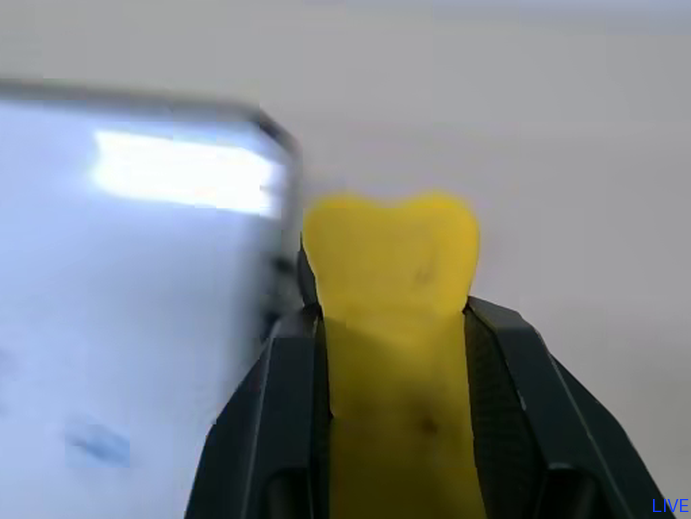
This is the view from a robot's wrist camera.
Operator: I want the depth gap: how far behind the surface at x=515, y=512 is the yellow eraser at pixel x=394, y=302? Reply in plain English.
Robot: The distance from the camera to the yellow eraser at pixel x=394, y=302 exceeds that to the surface at x=515, y=512 by 2.6 cm.
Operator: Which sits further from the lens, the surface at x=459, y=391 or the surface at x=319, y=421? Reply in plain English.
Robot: Of the surface at x=319, y=421 and the surface at x=459, y=391, the one with the larger depth is the surface at x=459, y=391.
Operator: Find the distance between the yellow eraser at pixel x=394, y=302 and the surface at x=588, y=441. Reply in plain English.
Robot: Measured point to point, the yellow eraser at pixel x=394, y=302 and the surface at x=588, y=441 are 4.0 cm apart.
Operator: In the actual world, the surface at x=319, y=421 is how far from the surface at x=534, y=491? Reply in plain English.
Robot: A string stretched from the surface at x=319, y=421 to the surface at x=534, y=491 would measure 2.8 cm.
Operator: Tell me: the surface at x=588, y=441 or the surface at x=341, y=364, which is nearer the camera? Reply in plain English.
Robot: Between the surface at x=588, y=441 and the surface at x=341, y=364, the one closer to the camera is the surface at x=588, y=441.
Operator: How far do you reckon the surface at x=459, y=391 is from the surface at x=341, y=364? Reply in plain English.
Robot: Measured point to point, the surface at x=459, y=391 and the surface at x=341, y=364 are 2.1 cm apart.
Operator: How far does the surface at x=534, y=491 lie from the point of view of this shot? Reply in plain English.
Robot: The distance from the camera to the surface at x=534, y=491 is 6.4 cm.
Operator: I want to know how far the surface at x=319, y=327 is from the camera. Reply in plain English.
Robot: The surface at x=319, y=327 sits 8.9 cm from the camera.
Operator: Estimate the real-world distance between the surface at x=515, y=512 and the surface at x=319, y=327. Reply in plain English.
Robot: The vector from the surface at x=515, y=512 to the surface at x=319, y=327 has a length of 4.0 cm.
